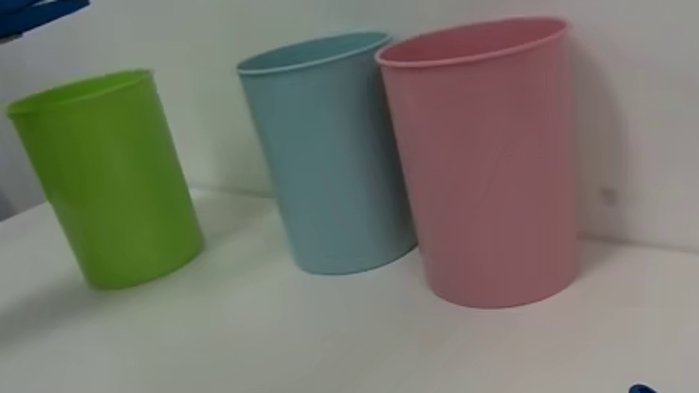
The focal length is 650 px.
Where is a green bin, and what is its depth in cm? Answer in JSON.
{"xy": [112, 177], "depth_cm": 67.5}
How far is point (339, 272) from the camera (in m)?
0.662
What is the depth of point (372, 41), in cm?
65.0
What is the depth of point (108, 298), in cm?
72.1
